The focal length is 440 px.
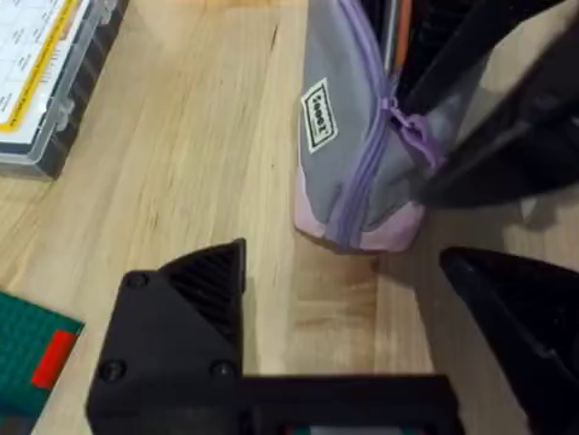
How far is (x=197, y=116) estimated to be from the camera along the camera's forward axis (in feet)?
1.071

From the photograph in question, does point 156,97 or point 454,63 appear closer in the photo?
point 454,63

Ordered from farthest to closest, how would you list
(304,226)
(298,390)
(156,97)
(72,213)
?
(156,97) → (72,213) → (304,226) → (298,390)

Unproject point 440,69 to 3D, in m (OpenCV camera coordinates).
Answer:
(0.066, -0.065, 0.200)

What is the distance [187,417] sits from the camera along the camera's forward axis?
10.3 cm

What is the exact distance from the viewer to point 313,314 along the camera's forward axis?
0.260 metres

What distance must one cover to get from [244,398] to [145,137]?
0.260 meters

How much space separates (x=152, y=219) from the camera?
0.293 m

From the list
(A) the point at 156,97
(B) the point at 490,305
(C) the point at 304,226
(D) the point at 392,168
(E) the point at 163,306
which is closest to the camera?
(E) the point at 163,306

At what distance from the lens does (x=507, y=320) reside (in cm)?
17.5

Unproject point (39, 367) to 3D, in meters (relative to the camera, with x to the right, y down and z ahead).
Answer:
(-0.146, 0.087, 0.243)

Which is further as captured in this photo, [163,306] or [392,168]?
[392,168]

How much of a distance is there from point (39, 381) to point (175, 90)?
0.736ft

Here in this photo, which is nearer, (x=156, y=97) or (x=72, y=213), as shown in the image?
(x=72, y=213)

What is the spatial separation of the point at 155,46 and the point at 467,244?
284 millimetres

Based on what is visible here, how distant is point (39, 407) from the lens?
0.243 meters

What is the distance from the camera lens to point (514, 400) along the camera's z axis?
0.236 meters

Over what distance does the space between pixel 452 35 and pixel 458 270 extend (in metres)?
0.100

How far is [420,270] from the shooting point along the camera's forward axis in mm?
268

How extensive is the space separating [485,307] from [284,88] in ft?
0.703

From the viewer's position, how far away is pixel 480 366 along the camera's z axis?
0.244 meters

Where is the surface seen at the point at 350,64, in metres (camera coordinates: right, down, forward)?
(0.031, -0.078, 0.231)

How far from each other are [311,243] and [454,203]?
0.408 ft
